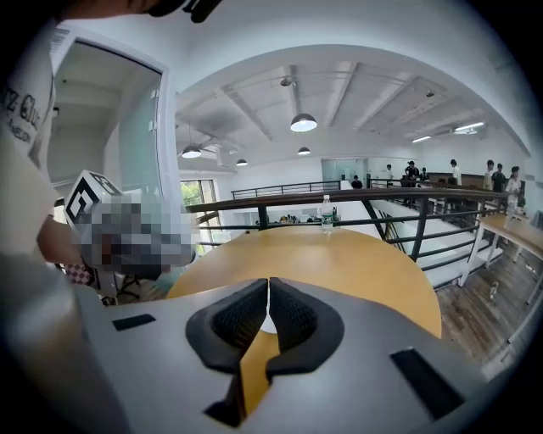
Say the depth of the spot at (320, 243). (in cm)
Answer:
64
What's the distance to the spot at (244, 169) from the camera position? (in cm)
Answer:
649
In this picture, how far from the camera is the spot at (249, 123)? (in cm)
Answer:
408
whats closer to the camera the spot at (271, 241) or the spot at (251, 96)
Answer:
spot at (271, 241)
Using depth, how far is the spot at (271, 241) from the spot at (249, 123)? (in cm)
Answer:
489
